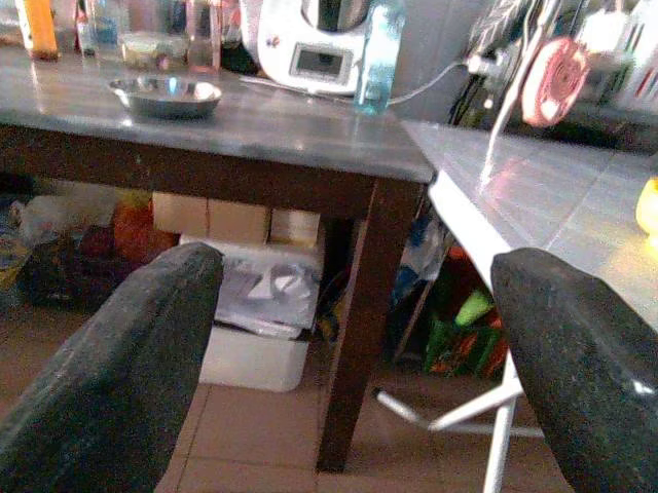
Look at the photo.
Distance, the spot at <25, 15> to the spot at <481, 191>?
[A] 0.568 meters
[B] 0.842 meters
[B] 0.842 meters
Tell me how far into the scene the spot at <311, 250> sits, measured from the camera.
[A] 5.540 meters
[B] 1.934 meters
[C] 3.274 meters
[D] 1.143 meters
[D] 1.143 meters
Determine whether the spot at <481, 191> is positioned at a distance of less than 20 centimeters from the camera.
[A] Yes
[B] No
[B] No
